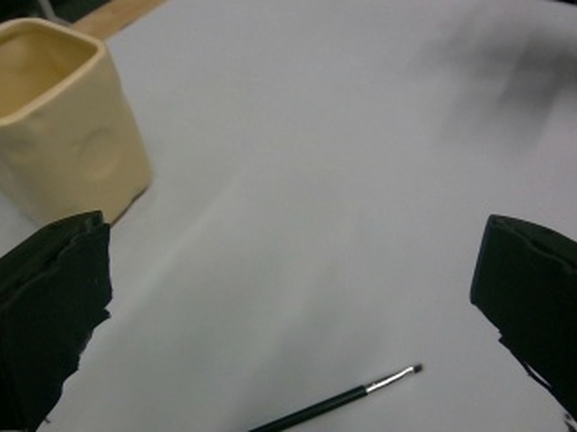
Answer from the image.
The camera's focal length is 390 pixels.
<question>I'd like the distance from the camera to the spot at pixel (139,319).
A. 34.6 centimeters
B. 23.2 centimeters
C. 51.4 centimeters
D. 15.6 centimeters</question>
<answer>B</answer>
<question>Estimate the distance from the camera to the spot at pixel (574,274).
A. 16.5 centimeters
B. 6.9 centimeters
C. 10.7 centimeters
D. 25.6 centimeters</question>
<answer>B</answer>
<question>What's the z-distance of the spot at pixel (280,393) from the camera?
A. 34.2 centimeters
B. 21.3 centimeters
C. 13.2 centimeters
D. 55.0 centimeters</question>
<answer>B</answer>
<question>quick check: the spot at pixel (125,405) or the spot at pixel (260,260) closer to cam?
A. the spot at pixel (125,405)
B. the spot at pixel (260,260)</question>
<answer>A</answer>
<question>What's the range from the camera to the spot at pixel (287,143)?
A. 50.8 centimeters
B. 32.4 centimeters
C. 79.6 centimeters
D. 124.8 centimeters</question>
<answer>B</answer>
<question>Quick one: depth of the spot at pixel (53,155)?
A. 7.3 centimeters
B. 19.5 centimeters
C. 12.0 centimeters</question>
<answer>B</answer>
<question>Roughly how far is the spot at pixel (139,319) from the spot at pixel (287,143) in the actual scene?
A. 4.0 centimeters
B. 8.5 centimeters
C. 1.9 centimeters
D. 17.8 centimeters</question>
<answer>D</answer>
